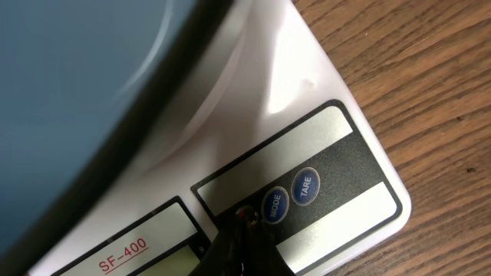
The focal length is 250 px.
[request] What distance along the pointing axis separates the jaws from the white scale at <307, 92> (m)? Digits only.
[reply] 0.023
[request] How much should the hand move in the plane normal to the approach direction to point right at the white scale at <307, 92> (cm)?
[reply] 2.4 right and 4.6 up
